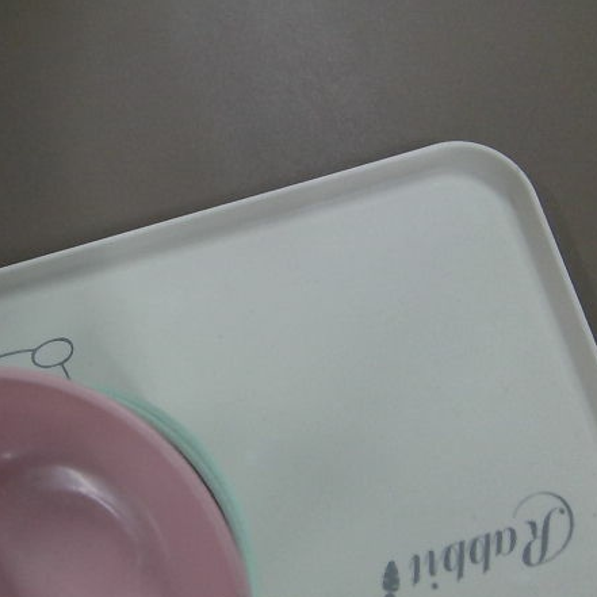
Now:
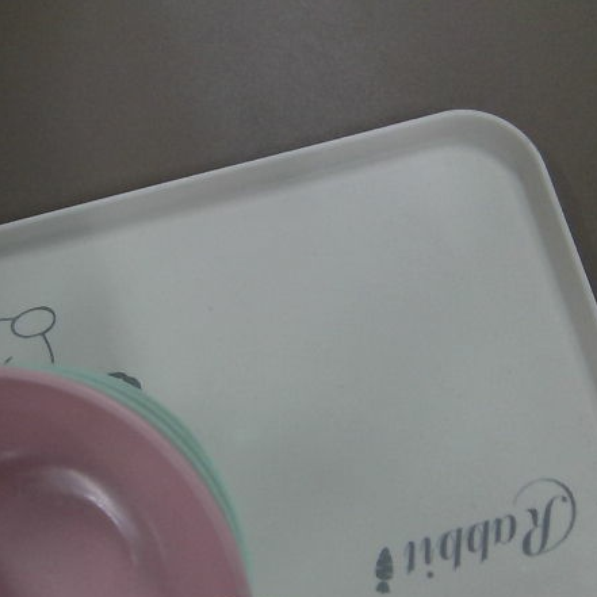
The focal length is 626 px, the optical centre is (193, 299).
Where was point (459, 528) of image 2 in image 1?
[462, 541]
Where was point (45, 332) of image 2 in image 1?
[64, 362]
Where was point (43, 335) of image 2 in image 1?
[62, 364]
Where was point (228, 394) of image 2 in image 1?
[238, 417]
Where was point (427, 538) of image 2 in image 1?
[431, 550]
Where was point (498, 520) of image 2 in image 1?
[499, 532]
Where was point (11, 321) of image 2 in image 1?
[32, 352]
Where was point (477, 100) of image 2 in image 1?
[469, 130]
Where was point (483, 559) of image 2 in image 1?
[486, 570]
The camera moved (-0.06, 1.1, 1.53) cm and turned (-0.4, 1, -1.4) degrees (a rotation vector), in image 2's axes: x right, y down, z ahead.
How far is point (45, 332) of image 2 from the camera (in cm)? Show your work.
Match in image 1: (64, 362)
Lens distortion: small
Corrected for the turn = (64, 362) rotated by (0.4, -1, 1.4) degrees = (51, 355)
Shift in y = 355 - 332 = 23 px
Pixels from centre = 355 - 299 = 56 px
Depth = (focal length * move down - pixels from centre * move ahead) / shift = (626 * 1.1 - 56 * 1.53) / 23 = (688.6 - 85.68) / 23 = 602.92 / 23 = 26.2 cm
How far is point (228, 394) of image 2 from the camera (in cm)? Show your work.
Match in image 1: (238, 417)
Lens distortion: small
Corrected for the turn = (238, 417) rotated by (0.4, -1, 1.4) degrees = (224, 413)
Shift in y = 413 - 394 = 19 px
Pixels from centre = 413 - 299 = 114 px
Depth = (focal length * move down - pixels from centre * move ahead) / shift = (626 * 1.1 - 114 * 1.53) / 19 = (688.6 - 174.42) / 19 = 514.18 / 19 = 27.1 cm
